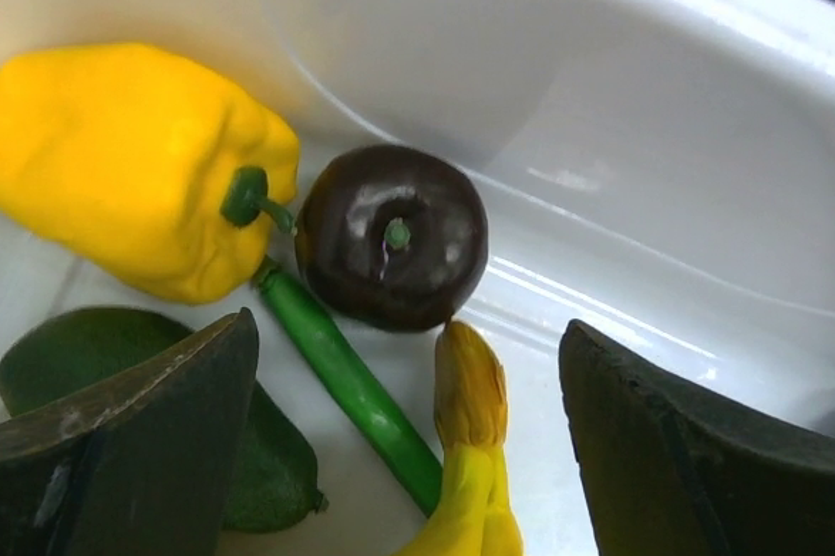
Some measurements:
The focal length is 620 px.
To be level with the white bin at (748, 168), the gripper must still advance 2.8 centimeters.
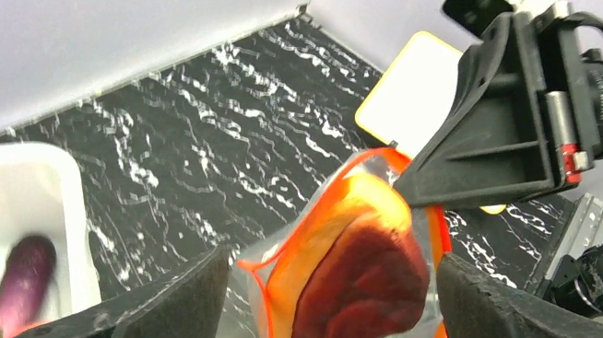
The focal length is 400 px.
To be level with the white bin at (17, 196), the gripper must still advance 18.2 centimeters.
